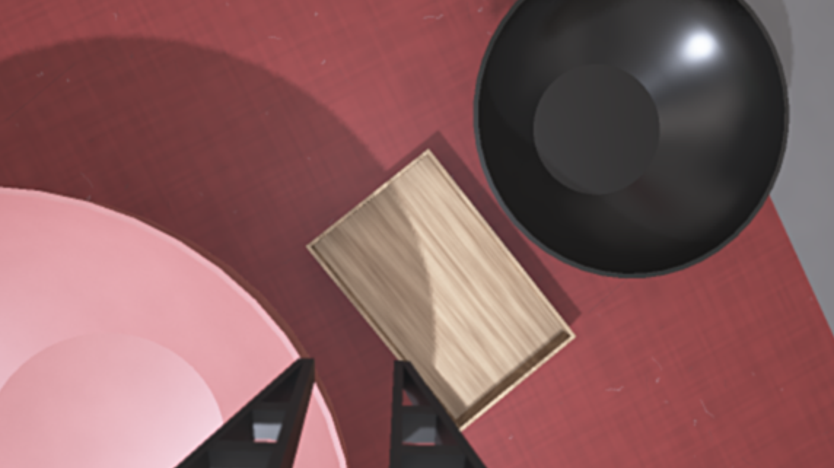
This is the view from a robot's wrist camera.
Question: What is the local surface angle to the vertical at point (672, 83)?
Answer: approximately 55 degrees

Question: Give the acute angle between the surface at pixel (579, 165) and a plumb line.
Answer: approximately 90 degrees

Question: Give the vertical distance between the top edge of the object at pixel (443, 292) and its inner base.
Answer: approximately 1cm

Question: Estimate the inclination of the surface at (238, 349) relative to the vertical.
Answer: approximately 57 degrees

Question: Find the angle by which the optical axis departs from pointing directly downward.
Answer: approximately 5 degrees

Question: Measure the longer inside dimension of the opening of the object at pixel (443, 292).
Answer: approximately 12cm

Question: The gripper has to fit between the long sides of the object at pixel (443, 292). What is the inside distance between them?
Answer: approximately 7cm

